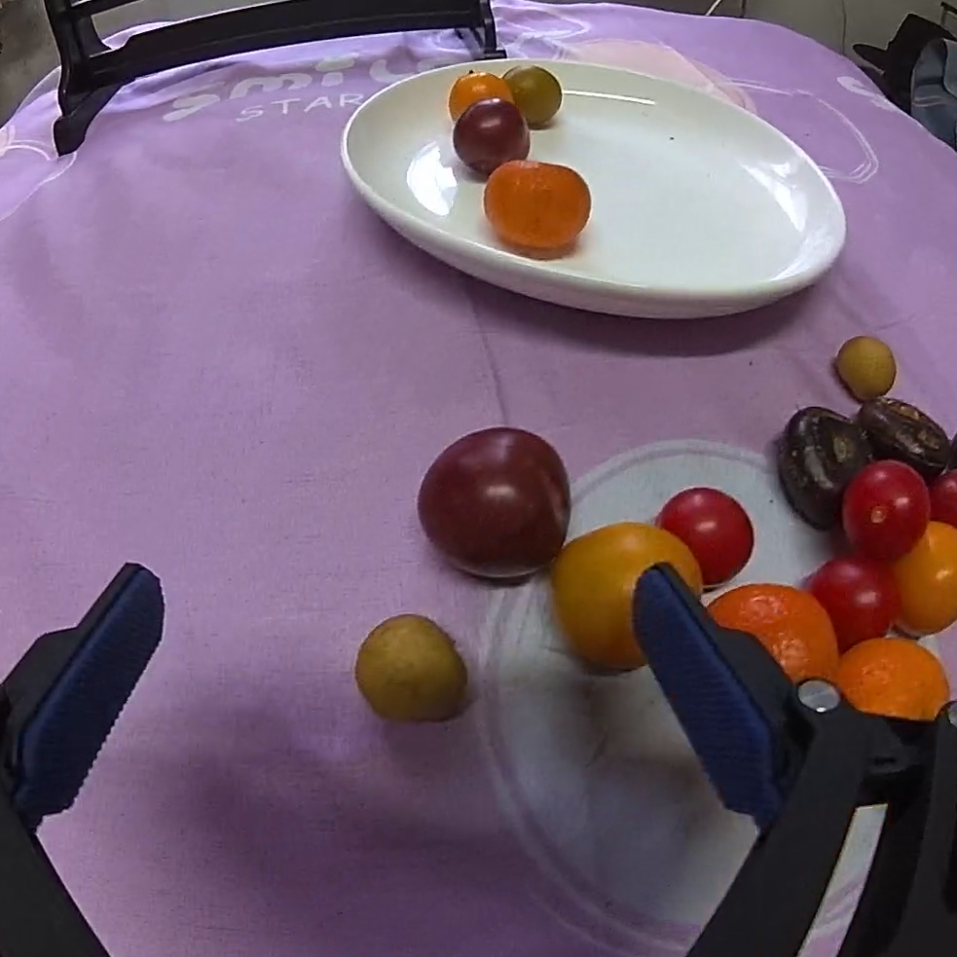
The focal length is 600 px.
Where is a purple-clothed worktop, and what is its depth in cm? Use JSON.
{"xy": [133, 371], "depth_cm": 22.6}
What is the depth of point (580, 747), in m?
0.132
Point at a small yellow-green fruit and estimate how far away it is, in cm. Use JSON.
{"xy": [410, 666], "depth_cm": 13.0}
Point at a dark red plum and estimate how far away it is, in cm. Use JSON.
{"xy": [495, 500], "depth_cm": 14.5}
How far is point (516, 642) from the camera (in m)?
0.153
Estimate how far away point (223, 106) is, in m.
0.379
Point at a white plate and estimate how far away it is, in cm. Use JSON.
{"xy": [716, 204], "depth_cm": 27.1}
